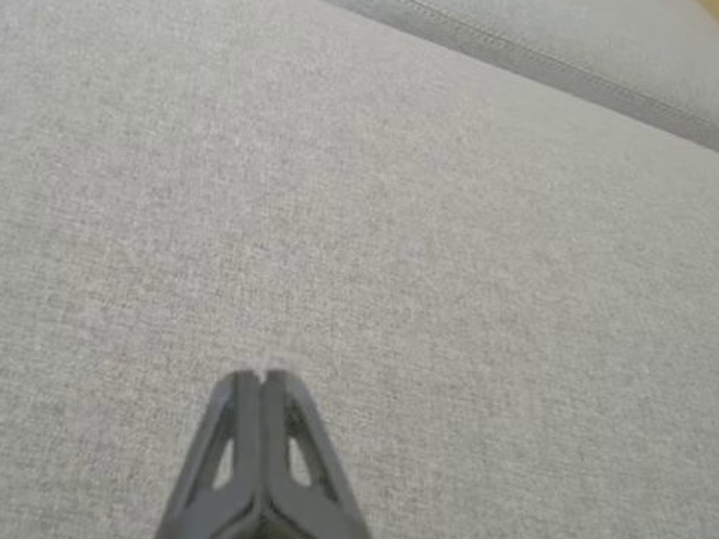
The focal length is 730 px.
(1) Compare the depth of the surface at [176, 247] and the surface at [109, 504]; which is closer to the camera?
Solution: The surface at [109, 504].
(2) Camera-to-surface at [710, 3] range?
Solution: 115.4 centimeters.
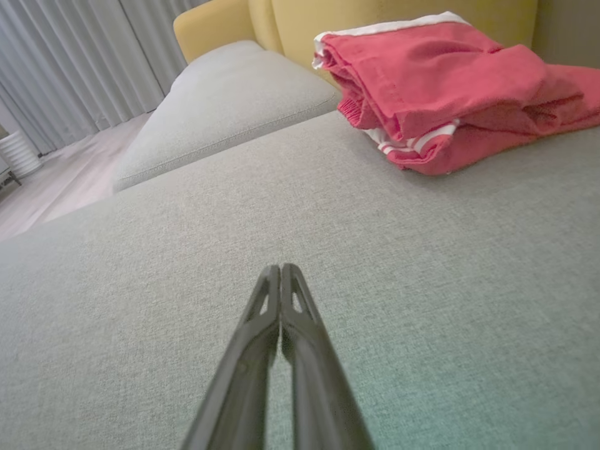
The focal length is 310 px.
(3) Compare the depth of the surface at [51, 171] and the surface at [418, 144]; which is closer to the camera?
Solution: The surface at [418, 144].
(4) Camera-to-surface at [170, 420] range?
Solution: 14.6 centimeters.
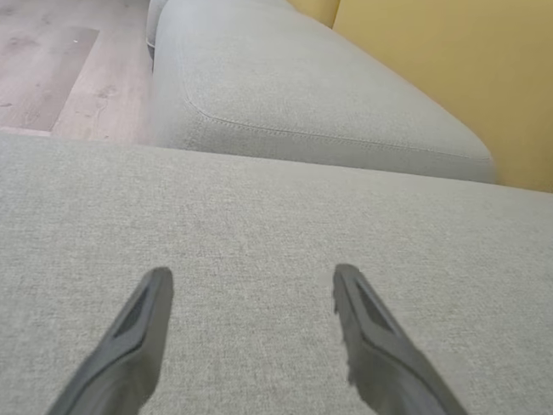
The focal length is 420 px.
(5) Compare the depth of the surface at [190, 177] and the surface at [453, 190]; which is closer to the camera?
Solution: The surface at [190, 177].
(6) Camera-to-surface at [101, 63] range?
Solution: 170.0 centimeters.
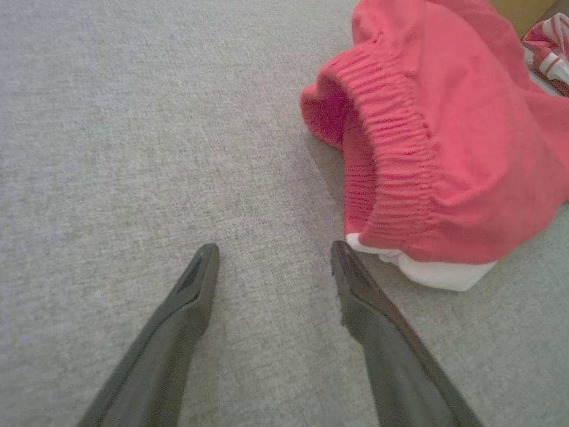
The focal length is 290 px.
(7) Compare the depth of the surface at [474, 319] and the surface at [511, 138]; which is closer to the camera?
Solution: The surface at [511, 138].
(8) Camera-to-surface at [357, 413] range?
Solution: 9.5 centimeters.
